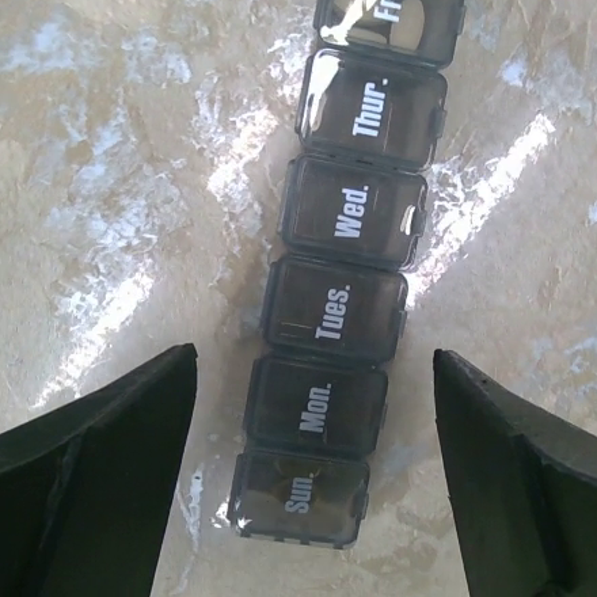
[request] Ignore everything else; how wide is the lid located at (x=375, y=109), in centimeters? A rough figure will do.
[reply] I'd say 3cm.
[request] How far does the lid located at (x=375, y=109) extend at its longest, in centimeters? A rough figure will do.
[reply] Around 4cm, longest side.
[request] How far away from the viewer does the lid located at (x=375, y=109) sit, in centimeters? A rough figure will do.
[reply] Roughly 15cm.
